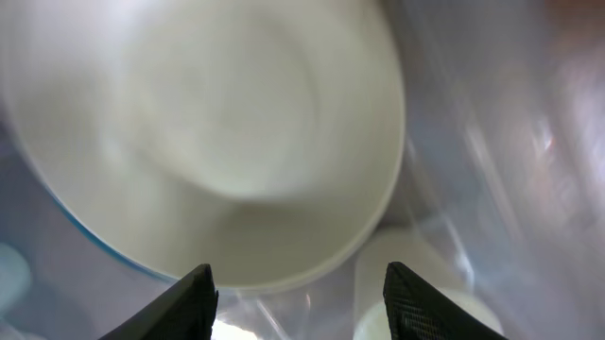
Left or right: where is the white bowl at pixel (x=206, y=111) relative to the jaws?
Answer:
Left
In the wrist image, what vertical offset does the white bowl at pixel (x=206, y=111) have from the end effector's pointing axis?
Answer:
Up 16 mm
how far forward must the claw go to be level with the white bowl at pixel (x=206, y=111)
Answer:
135 mm
